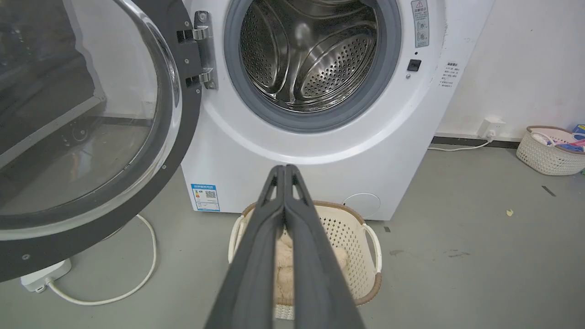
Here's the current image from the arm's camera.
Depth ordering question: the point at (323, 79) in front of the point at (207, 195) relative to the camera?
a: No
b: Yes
a: No

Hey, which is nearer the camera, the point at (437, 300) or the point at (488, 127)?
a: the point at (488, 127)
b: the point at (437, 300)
b: the point at (437, 300)

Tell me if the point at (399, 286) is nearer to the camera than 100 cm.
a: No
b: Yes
b: Yes

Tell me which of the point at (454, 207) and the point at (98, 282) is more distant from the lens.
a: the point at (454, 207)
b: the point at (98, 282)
a: the point at (454, 207)

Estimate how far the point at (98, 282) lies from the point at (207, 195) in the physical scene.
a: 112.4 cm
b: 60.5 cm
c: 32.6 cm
c: 32.6 cm

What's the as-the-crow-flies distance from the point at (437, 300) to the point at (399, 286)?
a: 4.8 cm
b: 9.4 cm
b: 9.4 cm

